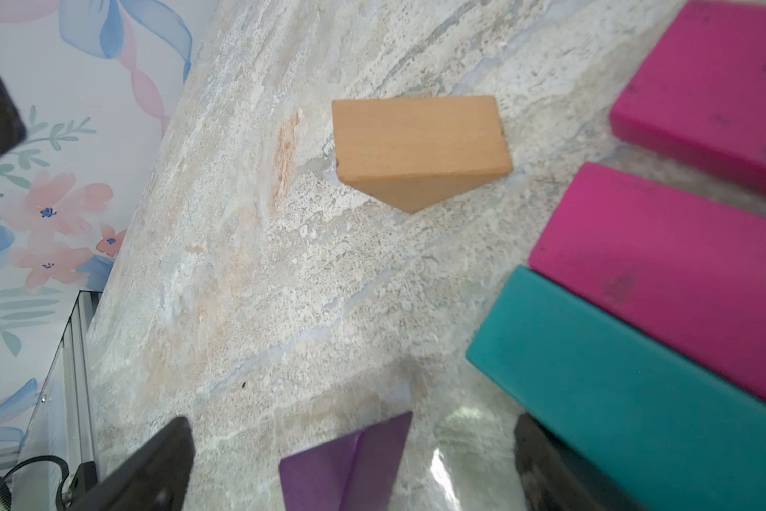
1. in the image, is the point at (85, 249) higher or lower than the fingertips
In the image, the point at (85, 249) appears higher than the fingertips.
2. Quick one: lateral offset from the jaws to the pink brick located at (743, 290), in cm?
Just about 7.5 cm to the right.
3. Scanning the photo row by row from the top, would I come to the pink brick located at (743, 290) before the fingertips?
Yes.
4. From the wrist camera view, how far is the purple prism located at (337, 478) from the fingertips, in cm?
The gap is 1.8 cm.
